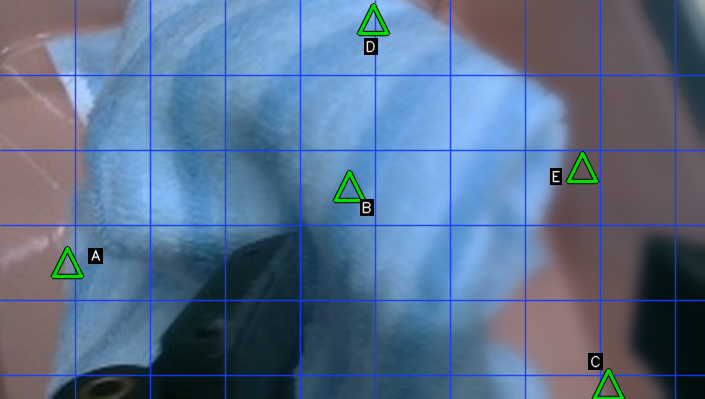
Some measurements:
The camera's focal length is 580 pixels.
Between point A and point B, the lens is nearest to point B.
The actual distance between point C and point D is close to 15 centimeters.
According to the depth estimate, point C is 19 centimeters from the camera.
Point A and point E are 16 centimeters apart.
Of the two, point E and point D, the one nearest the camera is point D.
